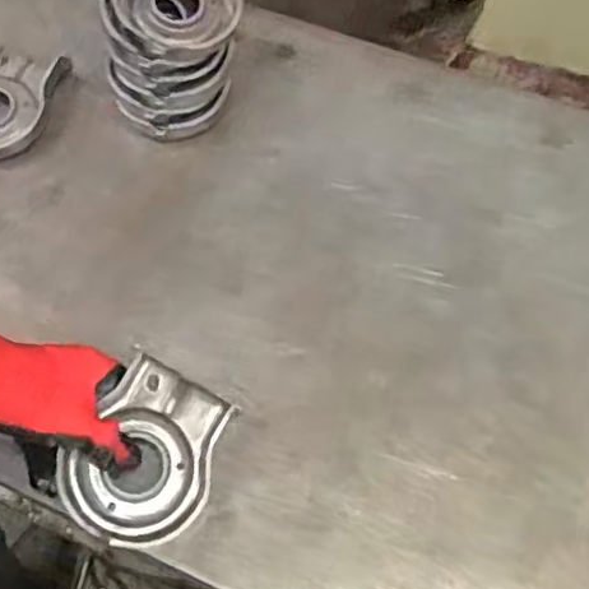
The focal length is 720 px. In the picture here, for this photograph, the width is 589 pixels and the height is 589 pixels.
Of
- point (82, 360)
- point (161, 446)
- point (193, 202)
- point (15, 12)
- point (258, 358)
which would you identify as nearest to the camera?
point (82, 360)

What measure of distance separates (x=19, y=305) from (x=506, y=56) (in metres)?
0.54

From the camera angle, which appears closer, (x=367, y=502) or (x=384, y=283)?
(x=367, y=502)

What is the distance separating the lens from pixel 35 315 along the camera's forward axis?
0.55m

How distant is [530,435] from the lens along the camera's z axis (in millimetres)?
547

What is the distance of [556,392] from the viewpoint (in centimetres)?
56.6

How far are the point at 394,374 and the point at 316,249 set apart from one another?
0.403 ft

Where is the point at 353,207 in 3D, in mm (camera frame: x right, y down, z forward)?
(50, -76, 628)

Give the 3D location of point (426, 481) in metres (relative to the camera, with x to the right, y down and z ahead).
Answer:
(0.091, 0.130, 0.525)

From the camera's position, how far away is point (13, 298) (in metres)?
0.55

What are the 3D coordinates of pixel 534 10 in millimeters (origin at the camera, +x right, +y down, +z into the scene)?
(223, -267, 693)

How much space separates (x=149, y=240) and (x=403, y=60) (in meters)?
0.31

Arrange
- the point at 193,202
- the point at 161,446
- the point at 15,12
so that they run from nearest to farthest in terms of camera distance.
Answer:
1. the point at 161,446
2. the point at 193,202
3. the point at 15,12

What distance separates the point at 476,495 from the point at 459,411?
6.0 cm

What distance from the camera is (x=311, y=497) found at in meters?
0.51

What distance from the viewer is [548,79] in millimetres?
740

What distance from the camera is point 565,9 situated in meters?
0.68

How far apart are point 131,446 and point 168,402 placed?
0.140 ft

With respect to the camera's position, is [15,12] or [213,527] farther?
[15,12]

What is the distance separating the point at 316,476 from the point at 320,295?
0.14 metres

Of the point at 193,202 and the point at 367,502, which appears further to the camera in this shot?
the point at 193,202

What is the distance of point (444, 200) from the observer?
638 millimetres

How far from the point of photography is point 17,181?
60.6 cm
